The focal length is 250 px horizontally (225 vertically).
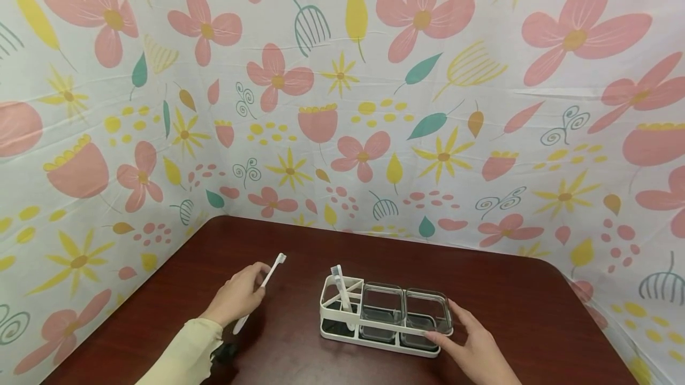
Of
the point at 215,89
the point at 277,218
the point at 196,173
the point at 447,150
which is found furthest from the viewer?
the point at 277,218

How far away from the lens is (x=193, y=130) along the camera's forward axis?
656mm

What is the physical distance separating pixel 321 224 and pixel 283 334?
34.8 centimetres

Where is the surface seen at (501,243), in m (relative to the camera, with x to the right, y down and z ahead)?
(0.454, 0.152, 0.685)

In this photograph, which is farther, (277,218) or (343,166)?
(277,218)

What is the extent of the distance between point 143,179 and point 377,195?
1.711 feet

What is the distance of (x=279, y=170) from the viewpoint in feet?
2.173

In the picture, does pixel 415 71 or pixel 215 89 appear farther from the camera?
pixel 215 89

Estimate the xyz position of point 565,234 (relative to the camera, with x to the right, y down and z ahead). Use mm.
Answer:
(567, 112, 619)

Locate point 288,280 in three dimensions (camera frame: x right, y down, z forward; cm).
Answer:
(-10.9, 24.1, 62.6)

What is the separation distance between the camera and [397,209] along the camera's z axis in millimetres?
674

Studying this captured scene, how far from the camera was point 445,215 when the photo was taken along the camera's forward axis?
2.120ft

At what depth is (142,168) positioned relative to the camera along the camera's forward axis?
514mm

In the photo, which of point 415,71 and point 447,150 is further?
point 447,150

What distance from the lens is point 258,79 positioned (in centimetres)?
53.0

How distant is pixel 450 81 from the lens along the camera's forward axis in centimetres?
44.8

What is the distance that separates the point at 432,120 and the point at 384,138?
0.104 meters

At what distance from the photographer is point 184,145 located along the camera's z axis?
2.112ft

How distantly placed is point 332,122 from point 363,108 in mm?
72

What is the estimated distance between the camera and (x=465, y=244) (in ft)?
2.328

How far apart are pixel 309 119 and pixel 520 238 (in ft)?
2.069

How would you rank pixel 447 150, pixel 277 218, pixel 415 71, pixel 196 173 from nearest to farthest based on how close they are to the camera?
pixel 415 71 → pixel 447 150 → pixel 196 173 → pixel 277 218

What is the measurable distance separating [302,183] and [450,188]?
1.200 feet
